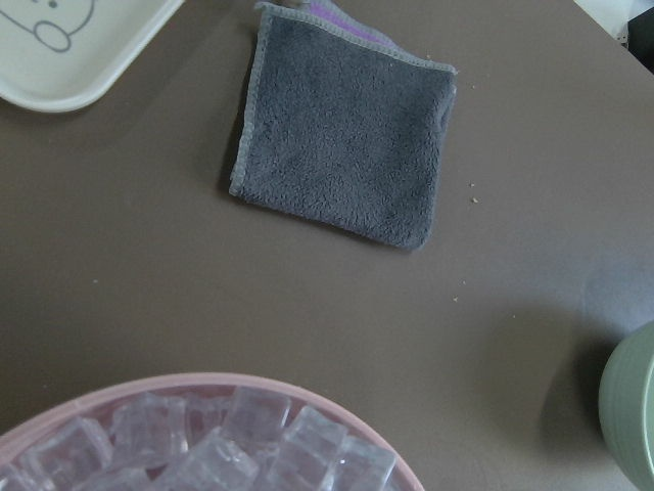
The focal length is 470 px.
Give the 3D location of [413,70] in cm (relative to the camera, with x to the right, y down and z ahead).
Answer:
(5.4, -11.0, 29.9)

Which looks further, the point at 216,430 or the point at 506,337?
the point at 506,337

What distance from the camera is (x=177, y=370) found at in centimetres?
24.4

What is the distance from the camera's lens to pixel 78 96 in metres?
0.23

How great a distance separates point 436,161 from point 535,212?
0.311 ft

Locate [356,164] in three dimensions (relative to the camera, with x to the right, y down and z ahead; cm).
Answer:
(1.6, -4.7, 27.9)

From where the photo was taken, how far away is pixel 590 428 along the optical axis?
32.7 cm

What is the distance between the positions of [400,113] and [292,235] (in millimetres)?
102

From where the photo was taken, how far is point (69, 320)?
0.23 meters

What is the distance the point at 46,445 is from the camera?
15.7 cm

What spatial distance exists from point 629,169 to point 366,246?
23.3 centimetres

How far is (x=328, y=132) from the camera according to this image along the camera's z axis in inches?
10.82

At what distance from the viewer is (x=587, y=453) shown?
32.4cm

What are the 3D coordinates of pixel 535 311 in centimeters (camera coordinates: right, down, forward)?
(14.2, 4.6, 32.3)

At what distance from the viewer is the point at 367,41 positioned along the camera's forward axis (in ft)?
0.95

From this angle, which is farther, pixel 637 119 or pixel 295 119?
pixel 637 119

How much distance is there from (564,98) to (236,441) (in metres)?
0.33

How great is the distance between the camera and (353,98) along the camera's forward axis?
0.928 feet

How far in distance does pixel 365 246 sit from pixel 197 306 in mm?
103

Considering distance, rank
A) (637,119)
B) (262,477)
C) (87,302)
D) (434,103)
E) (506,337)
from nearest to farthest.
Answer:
(262,477), (87,302), (434,103), (506,337), (637,119)

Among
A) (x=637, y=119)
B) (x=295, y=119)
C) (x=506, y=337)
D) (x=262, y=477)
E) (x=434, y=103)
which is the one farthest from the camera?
(x=637, y=119)

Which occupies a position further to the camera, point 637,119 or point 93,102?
point 637,119

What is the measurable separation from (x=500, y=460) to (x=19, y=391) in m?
0.28
